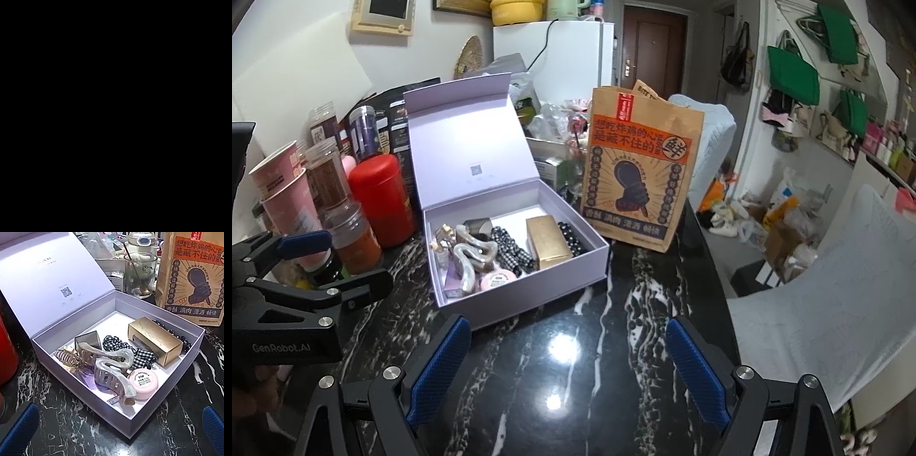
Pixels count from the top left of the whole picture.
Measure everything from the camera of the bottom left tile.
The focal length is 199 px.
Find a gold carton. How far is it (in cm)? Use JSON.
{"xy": [154, 340], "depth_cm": 34.1}
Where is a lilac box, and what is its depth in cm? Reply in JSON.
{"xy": [135, 422], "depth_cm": 23.7}
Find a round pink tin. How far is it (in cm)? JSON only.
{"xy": [145, 381], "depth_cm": 29.7}
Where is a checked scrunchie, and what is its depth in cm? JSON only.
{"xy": [117, 342], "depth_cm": 35.8}
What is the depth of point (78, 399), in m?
0.30
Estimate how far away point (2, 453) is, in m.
0.06
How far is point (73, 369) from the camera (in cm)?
29.9
